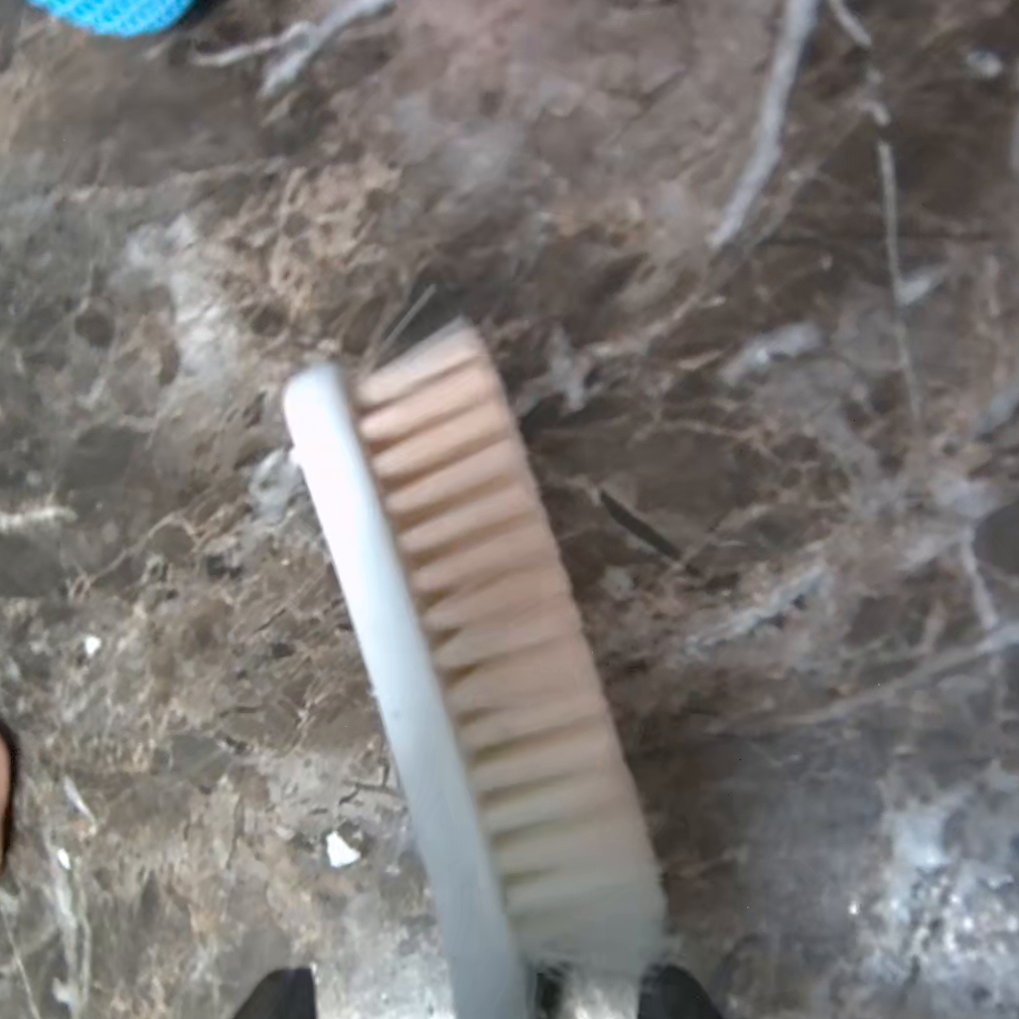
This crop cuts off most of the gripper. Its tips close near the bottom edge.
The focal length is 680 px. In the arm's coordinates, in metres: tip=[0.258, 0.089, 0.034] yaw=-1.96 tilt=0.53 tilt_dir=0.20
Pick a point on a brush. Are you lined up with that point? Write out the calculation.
Brush: pixel (486, 793)
Where the gripper would land: (503, 936)
Gap right in the image ≈ -0.002 m
Gap up in the image ≈ 0.022 m
Image right, in the arm's axes = (cos(yaw), sin(yaw)) = (cos(-1.96), sin(-1.96)) = (-0.379, -0.925)
Image up, in the arm's axes = (-sin(yaw), cos(yaw)) = (0.925, -0.379)
Move = gap right × image right + gap up × image up = -0.002 × (-0.379, -0.925) + 0.022 × (0.925, -0.379) = (0.021, -0.006) m
New position = tip + move = (0.258, 0.089) + (0.021, -0.006) = (0.279, 0.083) m
Distance to move = √(0.021² + (-0.006)²) = 0.022 m
Lined up (within 0.02 m)? 0.022 ≥ 0.02, so no
